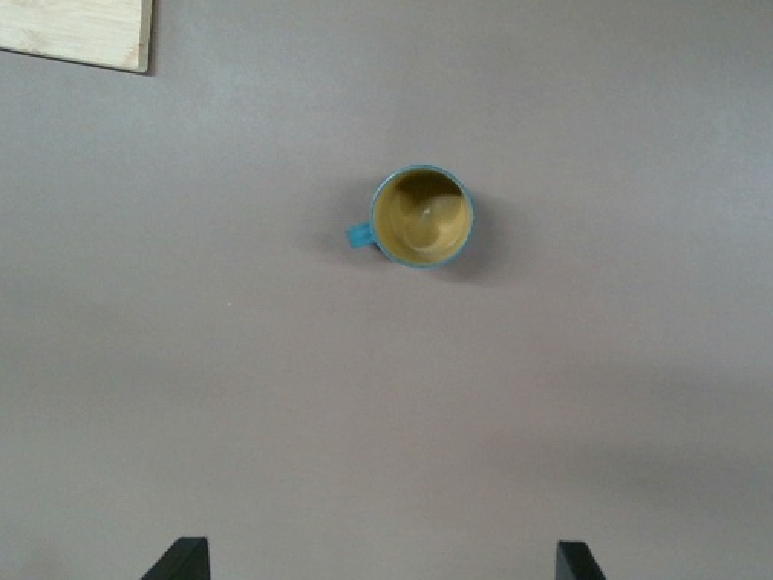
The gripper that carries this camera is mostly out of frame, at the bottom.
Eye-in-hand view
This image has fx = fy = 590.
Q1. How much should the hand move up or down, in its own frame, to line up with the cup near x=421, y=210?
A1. up: 135 mm

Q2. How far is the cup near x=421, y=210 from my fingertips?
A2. 440 mm

